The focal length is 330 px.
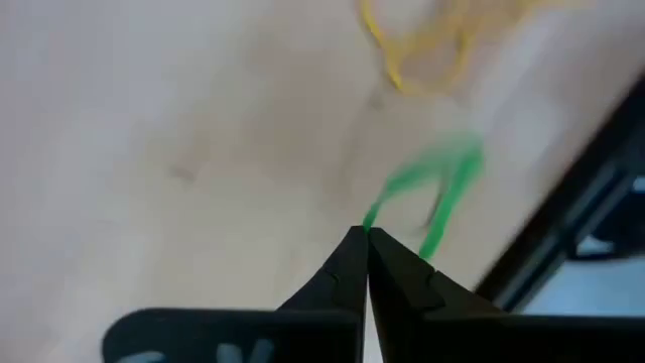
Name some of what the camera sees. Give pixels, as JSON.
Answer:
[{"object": "green rubber band", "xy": [428, 192]}, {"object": "yellow rubber band", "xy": [423, 50]}]

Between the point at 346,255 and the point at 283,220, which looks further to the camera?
the point at 283,220

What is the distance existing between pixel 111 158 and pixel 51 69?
0.032m

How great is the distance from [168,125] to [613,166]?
0.179m

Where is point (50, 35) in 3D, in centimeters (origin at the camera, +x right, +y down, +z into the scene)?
(-8.6, -4.6, 10.1)

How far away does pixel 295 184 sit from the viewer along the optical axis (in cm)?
12.7

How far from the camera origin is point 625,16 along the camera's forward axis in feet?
0.395

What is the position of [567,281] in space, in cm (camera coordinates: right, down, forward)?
(11.7, 4.7, 15.6)

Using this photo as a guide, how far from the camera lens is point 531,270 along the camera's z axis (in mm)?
154

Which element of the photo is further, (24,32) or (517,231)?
(517,231)

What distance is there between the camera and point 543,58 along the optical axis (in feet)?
0.401

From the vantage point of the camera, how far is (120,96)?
0.109m

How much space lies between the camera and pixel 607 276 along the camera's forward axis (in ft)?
0.502

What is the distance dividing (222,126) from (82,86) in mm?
46

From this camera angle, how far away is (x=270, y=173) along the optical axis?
0.125 m

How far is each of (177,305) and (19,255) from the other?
0.201 feet

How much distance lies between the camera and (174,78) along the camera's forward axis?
10.9cm

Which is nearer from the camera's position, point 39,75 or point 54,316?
point 39,75
